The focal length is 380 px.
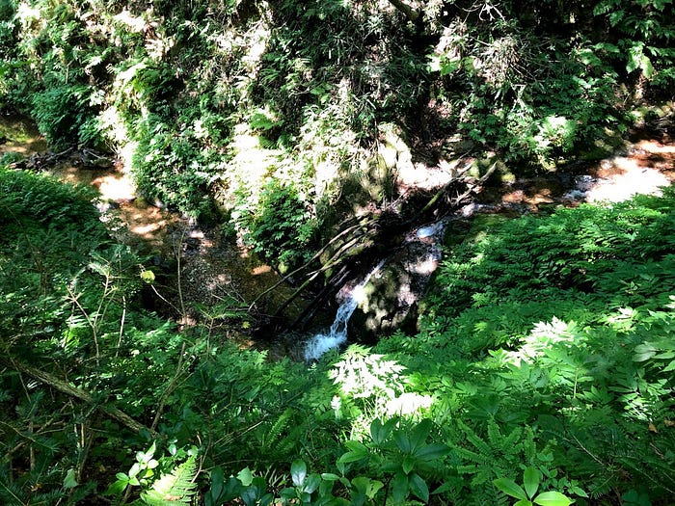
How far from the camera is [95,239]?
287cm

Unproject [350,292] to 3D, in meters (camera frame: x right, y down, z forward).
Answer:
(0.24, 0.73, 7.06)

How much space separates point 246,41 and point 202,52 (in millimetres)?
1284

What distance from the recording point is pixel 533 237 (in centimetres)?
516

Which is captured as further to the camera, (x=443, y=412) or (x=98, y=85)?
(x=98, y=85)

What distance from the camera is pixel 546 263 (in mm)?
4629

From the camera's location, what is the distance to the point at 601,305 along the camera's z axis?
11.0 feet

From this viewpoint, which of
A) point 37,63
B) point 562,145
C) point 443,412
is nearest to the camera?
point 443,412

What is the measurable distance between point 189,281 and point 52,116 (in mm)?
7803

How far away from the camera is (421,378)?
2527 mm

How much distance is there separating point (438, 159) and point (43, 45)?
13.0 m

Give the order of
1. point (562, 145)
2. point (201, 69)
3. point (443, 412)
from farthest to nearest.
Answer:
1. point (201, 69)
2. point (562, 145)
3. point (443, 412)

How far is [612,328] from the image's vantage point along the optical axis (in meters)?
2.62

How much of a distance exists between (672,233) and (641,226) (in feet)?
1.28

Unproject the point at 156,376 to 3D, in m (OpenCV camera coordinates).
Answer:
(-1.07, 0.73, 2.24)

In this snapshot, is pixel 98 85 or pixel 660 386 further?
pixel 98 85

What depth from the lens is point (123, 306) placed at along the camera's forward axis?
221cm

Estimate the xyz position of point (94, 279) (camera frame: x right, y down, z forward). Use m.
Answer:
(-1.62, 0.18, 2.54)

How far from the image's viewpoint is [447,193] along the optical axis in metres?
7.41

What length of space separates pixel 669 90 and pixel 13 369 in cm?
1205

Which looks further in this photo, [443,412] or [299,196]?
[299,196]

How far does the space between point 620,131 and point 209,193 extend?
30.7ft

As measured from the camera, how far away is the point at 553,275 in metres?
4.52
